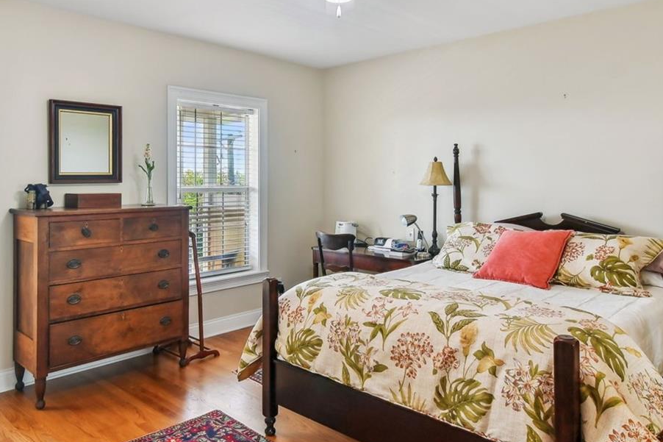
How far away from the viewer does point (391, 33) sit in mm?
3910

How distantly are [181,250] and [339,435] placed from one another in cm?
163

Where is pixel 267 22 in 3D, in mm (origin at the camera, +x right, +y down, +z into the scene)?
(-458, -1407, 3589)

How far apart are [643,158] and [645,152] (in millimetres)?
39

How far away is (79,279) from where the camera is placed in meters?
3.11

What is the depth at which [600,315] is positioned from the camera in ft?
8.07

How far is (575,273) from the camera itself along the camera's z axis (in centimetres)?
306

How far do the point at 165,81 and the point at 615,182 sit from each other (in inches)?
129

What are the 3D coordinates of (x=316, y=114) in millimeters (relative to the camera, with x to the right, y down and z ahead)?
(-157, -1072, 5155)

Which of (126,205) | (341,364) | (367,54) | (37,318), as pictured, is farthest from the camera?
(367,54)

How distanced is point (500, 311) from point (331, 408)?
3.00 feet

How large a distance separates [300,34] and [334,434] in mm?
2771

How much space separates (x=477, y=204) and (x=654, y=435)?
254 cm

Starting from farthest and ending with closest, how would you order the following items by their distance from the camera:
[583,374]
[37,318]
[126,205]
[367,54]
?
[367,54] > [126,205] > [37,318] > [583,374]

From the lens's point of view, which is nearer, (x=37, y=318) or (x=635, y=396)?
(x=635, y=396)

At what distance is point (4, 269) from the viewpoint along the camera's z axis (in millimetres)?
3203

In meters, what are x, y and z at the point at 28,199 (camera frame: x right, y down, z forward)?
(-1.91, -0.14, 3.22)

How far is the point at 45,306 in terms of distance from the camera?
2.98 m

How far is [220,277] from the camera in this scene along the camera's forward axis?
4.45m

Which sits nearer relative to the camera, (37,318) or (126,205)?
(37,318)

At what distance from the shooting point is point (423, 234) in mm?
4405

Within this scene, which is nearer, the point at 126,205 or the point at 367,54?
the point at 126,205

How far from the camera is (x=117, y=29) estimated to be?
3602 mm
